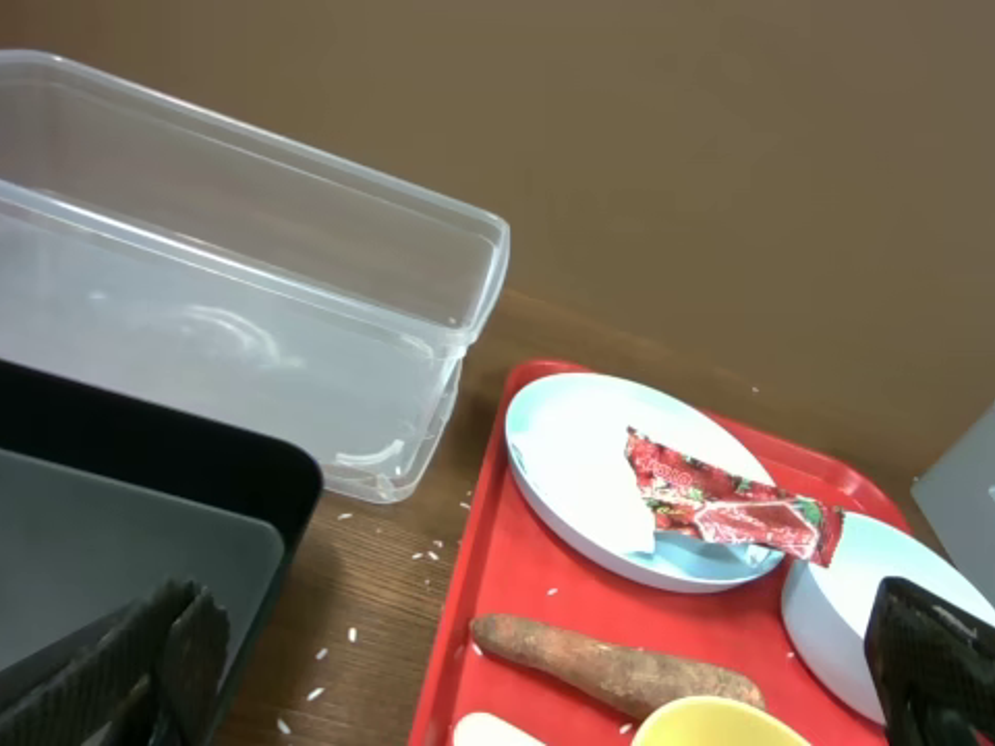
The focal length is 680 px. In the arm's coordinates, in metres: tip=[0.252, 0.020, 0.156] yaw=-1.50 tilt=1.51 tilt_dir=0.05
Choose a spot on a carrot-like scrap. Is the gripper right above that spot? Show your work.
Carrot-like scrap: pixel (631, 676)
Spot straight below the gripper: below the image
Gap right in the image ~ 0.090 m
Gap up in the image ~ 0.111 m
Image right, in the arm's axes = (cos(yaw), sin(yaw)) = (cos(-1.50), sin(-1.50)) = (0.071, -0.997)
Image up, in the arm's axes = (-sin(yaw), cos(yaw)) = (0.997, 0.071)
Move = gap right * image right + gap up * image up = 0.090 * (0.071, -0.997) + 0.111 * (0.997, 0.071) = (0.117, -0.082) m
Target = tip + move = (0.252, 0.020) + (0.117, -0.082) = (0.369, -0.062) m
Length of the move = sqrt(0.117**2 + (-0.082)**2) = 0.143 m
Lined up (within 0.02 m)? 0.143 >= 0.02, so no
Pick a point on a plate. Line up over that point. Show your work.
Plate: pixel (571, 417)
Spot straight below the gripper: below the image
Gap right in the image ~ 0.074 m
Gap up in the image ~ 0.315 m
Image right, in the arm's axes = (cos(yaw), sin(yaw)) = (cos(-1.50), sin(-1.50)) = (0.071, -0.997)
Image up, in the arm's axes = (-sin(yaw), cos(yaw)) = (0.997, 0.071)
Move = gap right * image right + gap up * image up = 0.074 * (0.071, -0.997) + 0.315 * (0.997, 0.071) = (0.319, -0.051) m
Target = tip + move = (0.252, 0.020) + (0.319, -0.051) = (0.571, -0.031) m
Length of the move = sqrt(0.319**2 + (-0.051)**2) = 0.323 m
Lined up before moving (within 0.02 m)? 0.323 >= 0.02, so no
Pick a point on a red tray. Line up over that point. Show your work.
Red tray: pixel (722, 628)
Spot straight below the gripper: below the image
Gap right in the image ~ 0.159 m
Gap up in the image ~ 0.171 m
Image right, in the arm's axes = (cos(yaw), sin(yaw)) = (cos(-1.50), sin(-1.50)) = (0.071, -0.997)
Image up, in the arm's axes = (-sin(yaw), cos(yaw)) = (0.997, 0.071)
Move = gap right * image right + gap up * image up = 0.159 * (0.071, -0.997) + 0.171 * (0.997, 0.071) = (0.182, -0.146) m
Target = tip + move = (0.252, 0.020) + (0.182, -0.146) = (0.434, -0.126) m
Length of the move = sqrt(0.182**2 + (-0.146)**2) = 0.233 m
Lined up before moving (within 0.02 m)? 0.233 >= 0.02, so no
